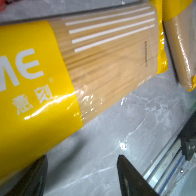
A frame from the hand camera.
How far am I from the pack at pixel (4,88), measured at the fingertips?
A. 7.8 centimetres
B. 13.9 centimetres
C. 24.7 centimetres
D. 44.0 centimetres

A

